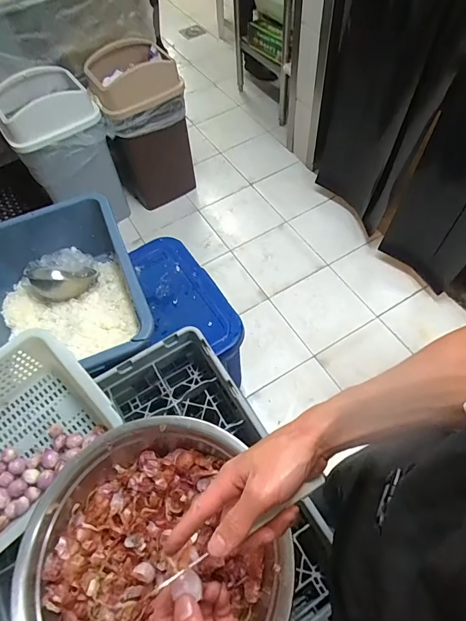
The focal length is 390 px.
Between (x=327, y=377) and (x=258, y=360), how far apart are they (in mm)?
260

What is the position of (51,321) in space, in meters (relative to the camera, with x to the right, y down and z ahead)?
(-0.466, 0.028, 0.991)

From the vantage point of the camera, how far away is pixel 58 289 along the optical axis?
3.216ft

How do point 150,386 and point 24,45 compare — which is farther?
point 24,45

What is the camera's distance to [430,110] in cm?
140.0

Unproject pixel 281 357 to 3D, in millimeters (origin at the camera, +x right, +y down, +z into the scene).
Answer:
(181, 176, 1434)

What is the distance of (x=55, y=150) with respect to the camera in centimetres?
146.9

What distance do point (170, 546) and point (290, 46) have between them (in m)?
2.110

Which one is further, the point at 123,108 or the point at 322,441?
the point at 123,108

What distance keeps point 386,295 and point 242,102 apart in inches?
61.68

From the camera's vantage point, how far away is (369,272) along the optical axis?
5.325 feet

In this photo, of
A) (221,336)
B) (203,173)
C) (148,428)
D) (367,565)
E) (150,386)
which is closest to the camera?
(367,565)

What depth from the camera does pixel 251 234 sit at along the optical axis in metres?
1.802

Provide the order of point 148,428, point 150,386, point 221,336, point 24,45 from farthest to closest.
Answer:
point 24,45 > point 221,336 > point 150,386 > point 148,428

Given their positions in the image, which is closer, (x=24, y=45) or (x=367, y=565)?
(x=367, y=565)

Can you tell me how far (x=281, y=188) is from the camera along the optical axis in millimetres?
1915

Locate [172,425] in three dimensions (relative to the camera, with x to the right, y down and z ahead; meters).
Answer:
(-0.086, 0.166, 0.555)

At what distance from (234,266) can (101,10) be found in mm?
1071

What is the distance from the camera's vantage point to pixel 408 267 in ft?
5.014

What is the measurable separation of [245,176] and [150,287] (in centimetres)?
117.7

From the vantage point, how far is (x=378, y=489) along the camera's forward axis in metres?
0.409

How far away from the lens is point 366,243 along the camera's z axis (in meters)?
1.691

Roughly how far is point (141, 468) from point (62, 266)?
2.248 ft
